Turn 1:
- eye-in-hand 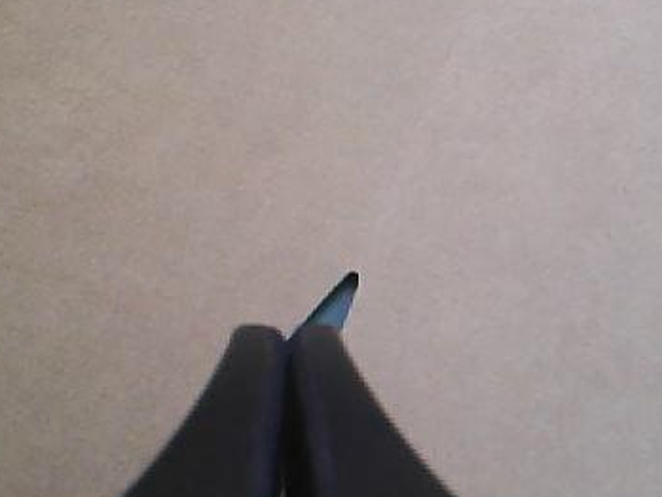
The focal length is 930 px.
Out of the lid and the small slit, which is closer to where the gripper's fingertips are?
The small slit.
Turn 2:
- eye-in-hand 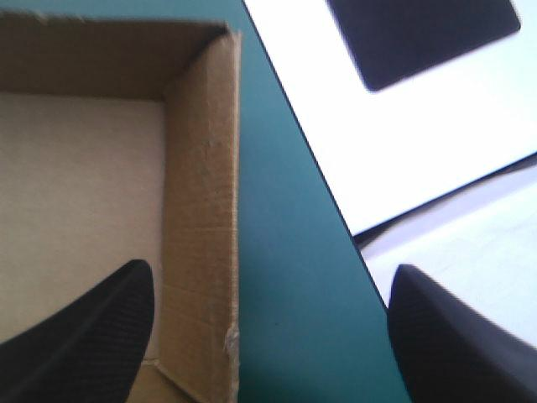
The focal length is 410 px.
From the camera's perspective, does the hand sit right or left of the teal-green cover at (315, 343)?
Left.
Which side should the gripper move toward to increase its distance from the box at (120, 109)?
Right.
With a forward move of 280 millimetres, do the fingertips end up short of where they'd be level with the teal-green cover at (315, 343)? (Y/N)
N.
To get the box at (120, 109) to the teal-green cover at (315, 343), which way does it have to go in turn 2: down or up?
Down.
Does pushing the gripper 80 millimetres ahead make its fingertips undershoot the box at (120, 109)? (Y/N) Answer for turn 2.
Y.
